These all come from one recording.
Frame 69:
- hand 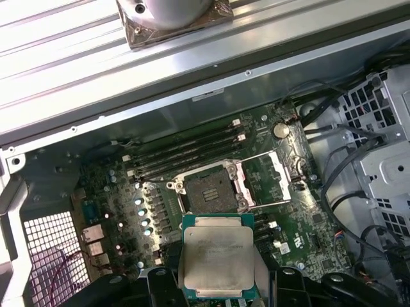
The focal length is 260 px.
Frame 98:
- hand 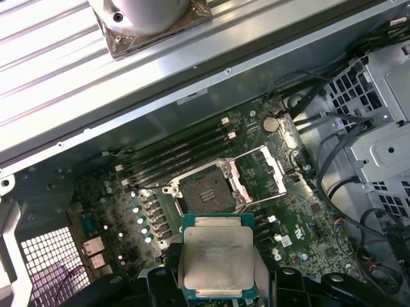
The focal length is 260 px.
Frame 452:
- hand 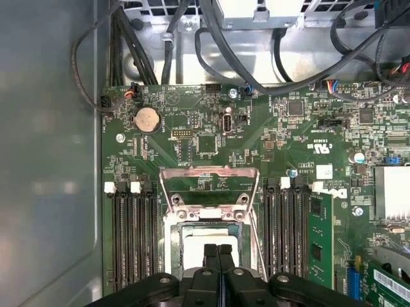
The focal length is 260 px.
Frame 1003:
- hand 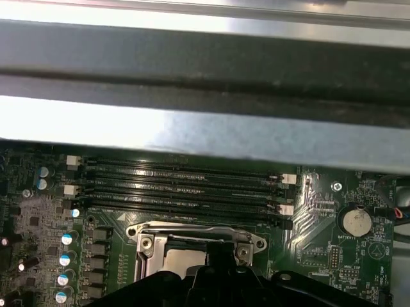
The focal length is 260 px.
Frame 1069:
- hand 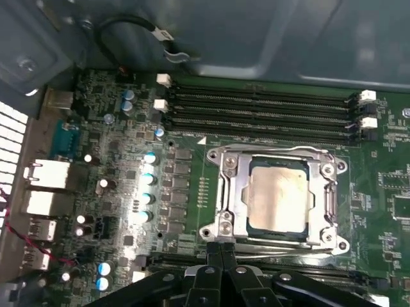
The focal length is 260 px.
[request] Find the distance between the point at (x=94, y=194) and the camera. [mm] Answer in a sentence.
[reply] The camera sees the point at (x=94, y=194) at a depth of 183 mm.
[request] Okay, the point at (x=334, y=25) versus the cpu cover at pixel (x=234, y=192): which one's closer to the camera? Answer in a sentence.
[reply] In the comparison between the point at (x=334, y=25) and the cpu cover at pixel (x=234, y=192), the closer to the camera is the point at (x=334, y=25).
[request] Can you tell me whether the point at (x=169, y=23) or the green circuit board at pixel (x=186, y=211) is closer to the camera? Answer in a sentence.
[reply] In the depth comparison of the point at (x=169, y=23) and the green circuit board at pixel (x=186, y=211), the closer one is the point at (x=169, y=23).
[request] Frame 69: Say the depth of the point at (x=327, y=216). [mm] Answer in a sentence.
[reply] The image puts the point at (x=327, y=216) at a depth of 326 mm.
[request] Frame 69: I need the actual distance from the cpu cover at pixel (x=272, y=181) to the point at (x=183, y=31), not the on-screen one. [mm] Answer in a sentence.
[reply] The distance of the cpu cover at pixel (x=272, y=181) from the point at (x=183, y=31) is about 247 mm.
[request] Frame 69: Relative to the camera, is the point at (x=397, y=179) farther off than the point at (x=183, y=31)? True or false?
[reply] False.
